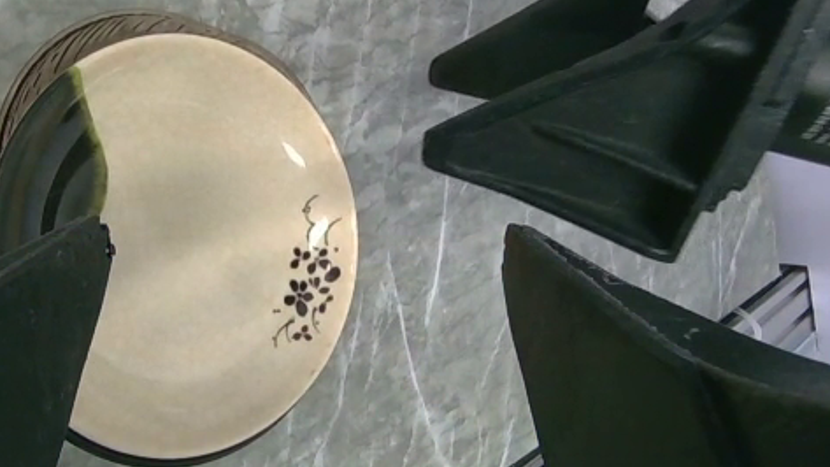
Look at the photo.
Question: Compared with the jaws, is the plate near 179,137 on the left or the right?
Answer: Left, that's it.

Question: What's the along-axis gap between the gripper tips and the plate near 179,137? Answer in cm.
Answer: Something like 9.2 centimetres.

